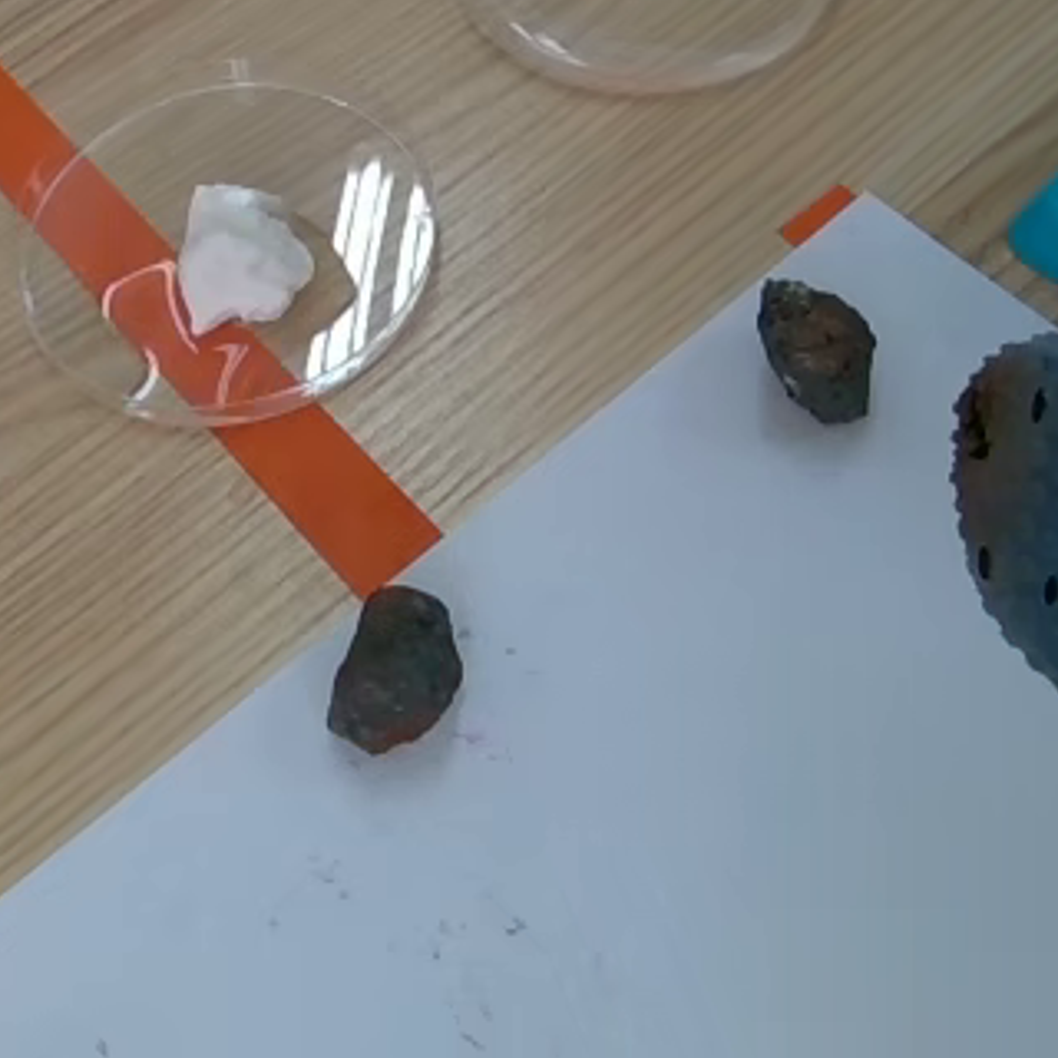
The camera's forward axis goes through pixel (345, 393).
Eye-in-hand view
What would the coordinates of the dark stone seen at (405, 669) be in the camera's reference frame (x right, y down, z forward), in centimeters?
1.0, 4.4, 21.0
